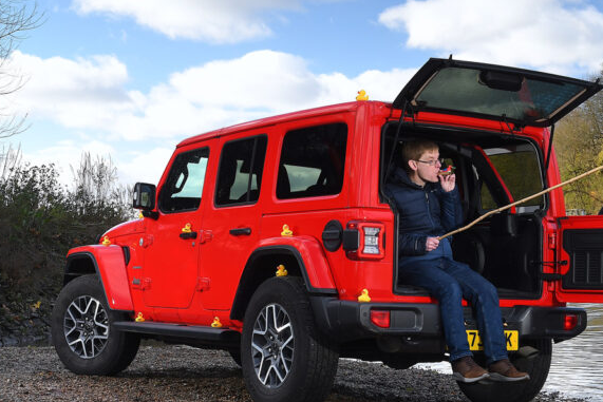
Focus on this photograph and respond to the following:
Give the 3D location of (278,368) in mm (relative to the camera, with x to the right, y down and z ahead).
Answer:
(-153, 1112, 6328)

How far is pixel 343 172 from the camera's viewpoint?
6.04 meters

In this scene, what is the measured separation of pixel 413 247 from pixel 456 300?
446 millimetres

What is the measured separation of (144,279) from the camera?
26.4 feet

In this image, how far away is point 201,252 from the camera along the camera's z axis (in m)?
7.32

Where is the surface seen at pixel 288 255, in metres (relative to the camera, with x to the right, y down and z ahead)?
(-0.09, 0.37, 6.42)

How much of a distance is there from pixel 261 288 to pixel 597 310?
41.5 feet

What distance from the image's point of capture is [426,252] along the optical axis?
240 inches

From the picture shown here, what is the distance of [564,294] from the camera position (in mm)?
6613

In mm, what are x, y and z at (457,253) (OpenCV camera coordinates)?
(1159, 391, 7036)

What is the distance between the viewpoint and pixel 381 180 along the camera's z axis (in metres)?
6.04

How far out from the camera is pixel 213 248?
7.17 metres

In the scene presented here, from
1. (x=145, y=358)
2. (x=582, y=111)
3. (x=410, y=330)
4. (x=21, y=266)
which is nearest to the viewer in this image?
(x=410, y=330)

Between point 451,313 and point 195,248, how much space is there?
236cm

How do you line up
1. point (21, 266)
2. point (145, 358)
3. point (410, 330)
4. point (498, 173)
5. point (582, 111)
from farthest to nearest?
point (582, 111) > point (21, 266) > point (145, 358) > point (498, 173) > point (410, 330)

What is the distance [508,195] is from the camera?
6858mm

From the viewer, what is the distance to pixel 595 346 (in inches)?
480

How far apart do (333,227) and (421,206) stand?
67 cm

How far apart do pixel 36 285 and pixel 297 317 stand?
34.8 ft

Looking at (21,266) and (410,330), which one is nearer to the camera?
(410,330)

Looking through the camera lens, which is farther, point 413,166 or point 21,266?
point 21,266

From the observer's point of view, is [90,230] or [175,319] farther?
[90,230]

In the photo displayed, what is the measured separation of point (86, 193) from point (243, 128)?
12487 mm
